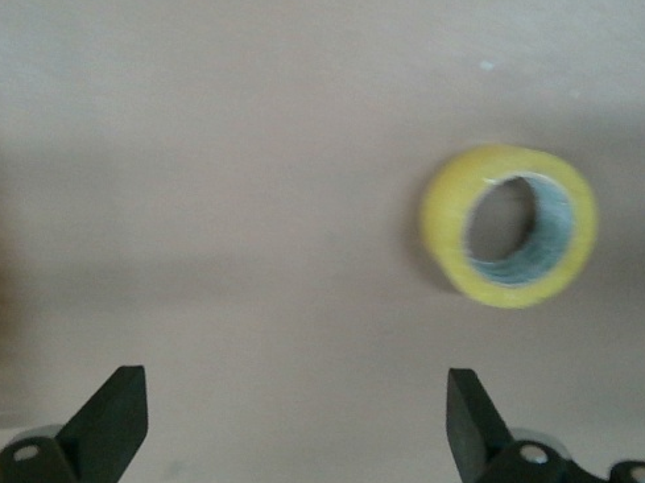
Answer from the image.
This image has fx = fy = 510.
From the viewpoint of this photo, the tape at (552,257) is 36.8 centimetres away.
